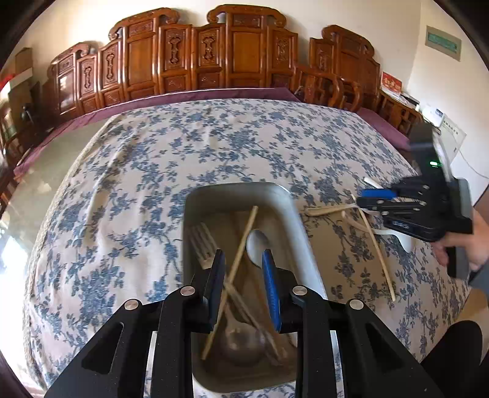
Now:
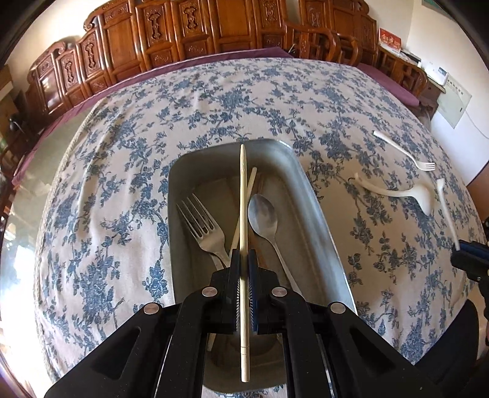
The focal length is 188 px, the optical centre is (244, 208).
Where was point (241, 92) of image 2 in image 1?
[248, 133]
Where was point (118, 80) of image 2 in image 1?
[132, 97]
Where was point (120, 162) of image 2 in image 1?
[132, 182]
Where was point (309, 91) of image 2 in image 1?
[310, 137]
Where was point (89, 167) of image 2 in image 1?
[100, 180]
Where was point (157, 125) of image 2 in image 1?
[169, 154]
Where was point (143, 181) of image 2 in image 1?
[153, 204]
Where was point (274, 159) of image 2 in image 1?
[272, 201]
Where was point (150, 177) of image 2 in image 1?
[160, 201]
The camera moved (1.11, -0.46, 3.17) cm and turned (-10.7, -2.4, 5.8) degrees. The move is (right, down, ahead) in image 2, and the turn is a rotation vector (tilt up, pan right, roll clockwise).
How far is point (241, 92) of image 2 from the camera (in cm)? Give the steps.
In image 1: (248, 133)
Lens distortion: too large to triangulate
Depth ≈ 33.6 cm
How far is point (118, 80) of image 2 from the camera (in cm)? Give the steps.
In image 1: (132, 97)
Lens distortion: too large to triangulate
Depth ≈ 80.7 cm
